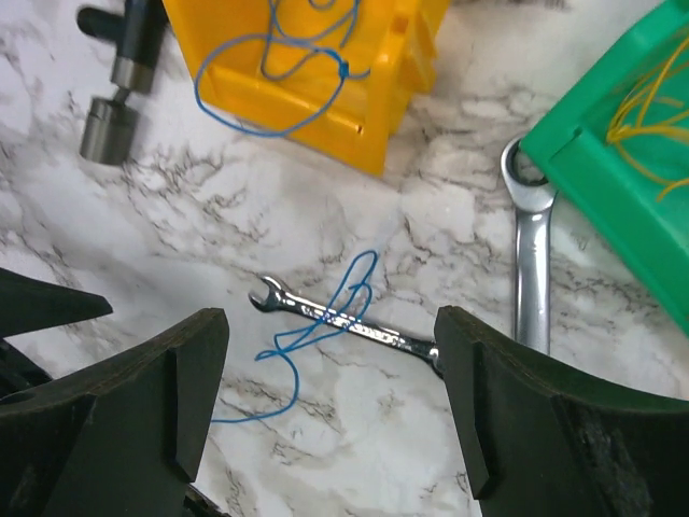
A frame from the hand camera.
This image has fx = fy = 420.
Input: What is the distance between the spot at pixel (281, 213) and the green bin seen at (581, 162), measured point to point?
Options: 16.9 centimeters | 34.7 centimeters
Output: 16.9 centimeters
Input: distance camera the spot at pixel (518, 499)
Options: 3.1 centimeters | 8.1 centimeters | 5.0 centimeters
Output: 8.1 centimeters
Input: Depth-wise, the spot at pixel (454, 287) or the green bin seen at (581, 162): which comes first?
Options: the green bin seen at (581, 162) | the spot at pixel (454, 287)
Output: the green bin seen at (581, 162)
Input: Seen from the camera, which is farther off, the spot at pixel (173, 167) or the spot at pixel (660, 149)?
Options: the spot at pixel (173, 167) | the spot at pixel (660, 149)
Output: the spot at pixel (173, 167)
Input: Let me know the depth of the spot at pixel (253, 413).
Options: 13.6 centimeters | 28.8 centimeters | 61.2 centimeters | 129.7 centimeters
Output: 28.8 centimeters
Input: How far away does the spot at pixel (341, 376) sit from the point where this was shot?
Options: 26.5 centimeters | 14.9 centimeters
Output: 26.5 centimeters
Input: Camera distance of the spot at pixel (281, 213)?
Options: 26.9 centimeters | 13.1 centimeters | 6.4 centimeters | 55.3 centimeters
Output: 26.9 centimeters
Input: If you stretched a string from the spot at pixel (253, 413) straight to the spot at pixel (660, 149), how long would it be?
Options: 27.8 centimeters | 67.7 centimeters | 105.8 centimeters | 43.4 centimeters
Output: 27.8 centimeters
